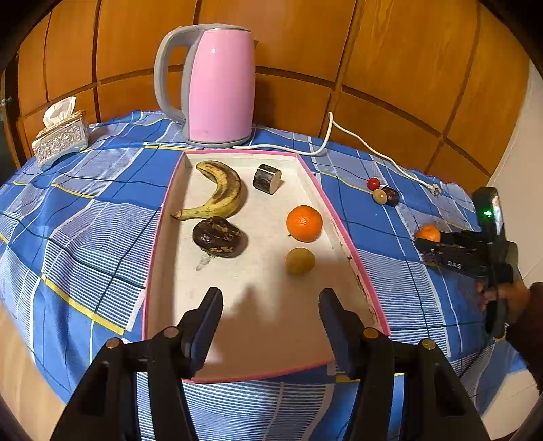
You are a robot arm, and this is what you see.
**Question:** Taking the dark brown fruit at (213,234) as reference, does the small yellow fruit at (300,259) lie to the right or left of it in the picture?
**Answer:** right

**Question:** Locate the pink kettle first; is the small yellow fruit at (300,259) on its left or right side in the image?
**Answer:** right

**Question:** Would the small yellow fruit at (300,259) be narrow enough to fit between fingers spread 1 cm apart? (Y/N)
**Answer:** N

**Question:** Using the pink-edged white tray at (270,331) as the origin, is the dark brown fruit at (213,234) up or down along the image's vertical axis?
**Answer:** up

**Question:** Considering only the image's vertical axis, to reach the pink kettle, which way does the dark brown fruit at (213,234) need to move?
**Answer:** up

**Question:** relative to the small yellow fruit at (300,259), is the pink kettle down or up in the photo
**Answer:** up

**Question:** Would you say the pink-edged white tray at (270,331) is farther from the viewer than the pink kettle, or closer to the viewer?
**Answer:** closer

